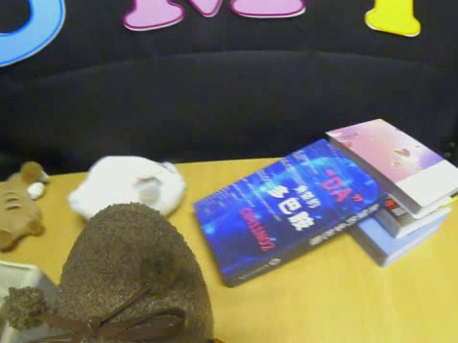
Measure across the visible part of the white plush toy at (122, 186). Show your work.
Physical span ≈ 18.2 cm
Opposite edges: (76, 189), (185, 183)
Apparent span = √((185 - 76)² + (189 - 183)²) = 109 px
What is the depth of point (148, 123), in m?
0.672
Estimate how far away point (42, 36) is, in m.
0.488
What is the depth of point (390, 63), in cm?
54.4
